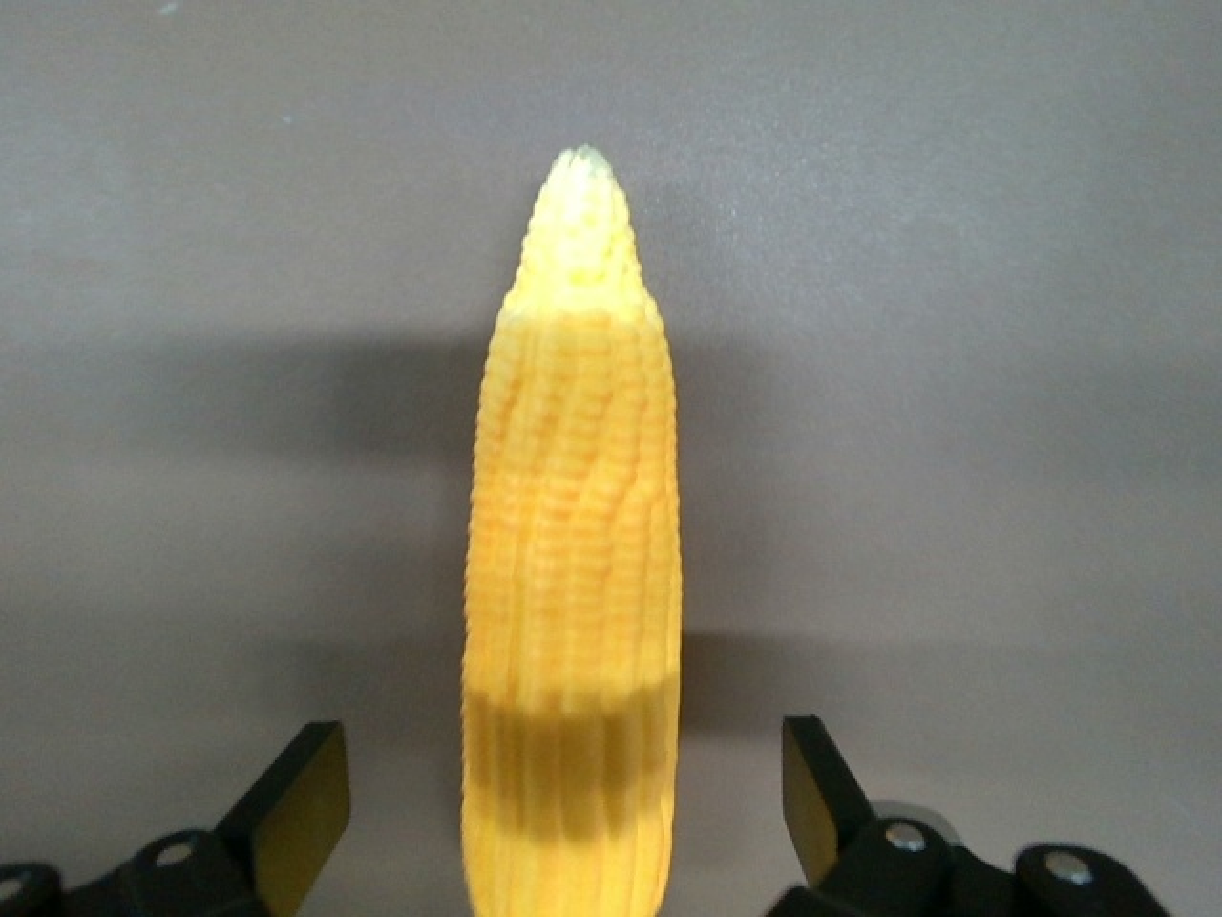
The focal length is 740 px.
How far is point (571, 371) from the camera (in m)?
0.141
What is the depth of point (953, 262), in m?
0.164
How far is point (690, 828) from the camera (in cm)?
19.9
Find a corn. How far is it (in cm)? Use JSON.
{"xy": [575, 581], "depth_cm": 14.4}
